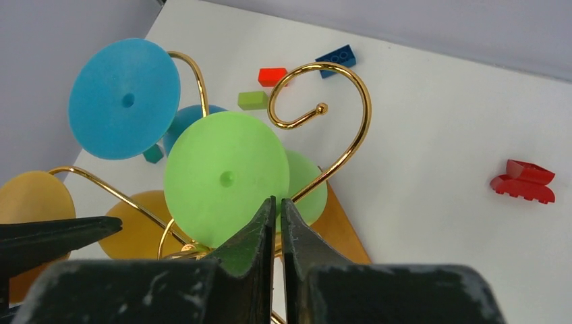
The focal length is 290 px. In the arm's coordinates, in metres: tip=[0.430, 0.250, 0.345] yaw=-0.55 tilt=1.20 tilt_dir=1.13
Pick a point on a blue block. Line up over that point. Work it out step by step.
Blue block: pixel (342, 57)
Where the gripper would land: (340, 242)
Gap right in the image ≈ 0.024 m
Gap up in the image ≈ 0.309 m
Image right, in the arm's axes = (cos(yaw), sin(yaw)) = (cos(-0.55), sin(-0.55)) = (0.853, -0.523)
Image up, in the arm's axes = (-sin(yaw), cos(yaw)) = (0.523, 0.853)
Move = gap right × image right + gap up × image up = 0.024 × (0.853, -0.523) + 0.309 × (0.523, 0.853) = (0.182, 0.251) m
Goal = tip + move = (0.430, 0.250) + (0.182, 0.251) = (0.612, 0.501) m
Distance to move = √(0.182² + 0.251²) = 0.310 m
Lined up before moving (within 0.02 m)? 0.310 ≥ 0.02, so no
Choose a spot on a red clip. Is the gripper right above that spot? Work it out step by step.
Red clip: pixel (527, 178)
Where the gripper would land: (340, 242)
Gap right in the image ≈ 0.240 m
Gap up in the image ≈ 0.068 m
Image right, in the arm's axes = (cos(yaw), sin(yaw)) = (cos(-0.55), sin(-0.55)) = (0.853, -0.523)
Image up, in the arm's axes = (-sin(yaw), cos(yaw)) = (0.523, 0.853)
Move = gap right × image right + gap up × image up = 0.240 × (0.853, -0.523) + 0.068 × (0.523, 0.853) = (0.240, -0.068) m
Goal = tip + move = (0.430, 0.250) + (0.240, -0.068) = (0.670, 0.182) m
Distance to move = √(0.240² + (-0.068)²) = 0.249 m
Lined up (within 0.02 m)? 0.249 ≥ 0.02, so no
